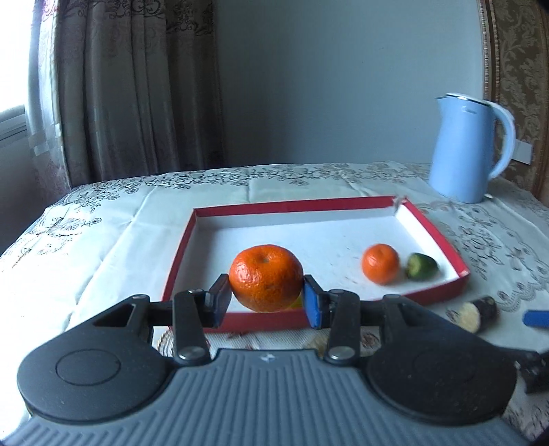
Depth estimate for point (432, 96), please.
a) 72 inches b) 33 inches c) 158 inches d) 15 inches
b)
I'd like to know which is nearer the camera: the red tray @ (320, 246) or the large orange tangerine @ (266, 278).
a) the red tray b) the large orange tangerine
b)
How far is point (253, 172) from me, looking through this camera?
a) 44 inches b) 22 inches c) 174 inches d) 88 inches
b)
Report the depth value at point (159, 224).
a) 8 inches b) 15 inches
b)
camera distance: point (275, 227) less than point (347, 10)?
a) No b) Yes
b)
